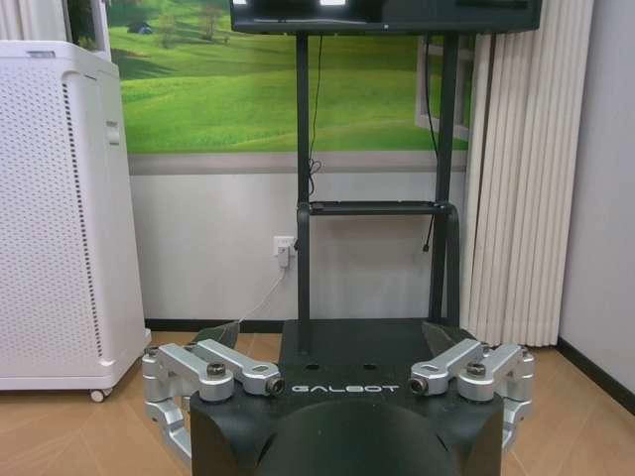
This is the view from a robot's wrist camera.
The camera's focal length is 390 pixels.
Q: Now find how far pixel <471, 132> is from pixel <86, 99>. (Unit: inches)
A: 49.6 in
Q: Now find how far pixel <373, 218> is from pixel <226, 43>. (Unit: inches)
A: 34.8 in
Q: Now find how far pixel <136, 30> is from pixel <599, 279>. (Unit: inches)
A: 74.8 in
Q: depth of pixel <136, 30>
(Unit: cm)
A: 144.7 cm
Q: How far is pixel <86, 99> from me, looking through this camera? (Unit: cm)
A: 107.6 cm
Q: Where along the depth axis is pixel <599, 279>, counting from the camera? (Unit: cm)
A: 131.8 cm
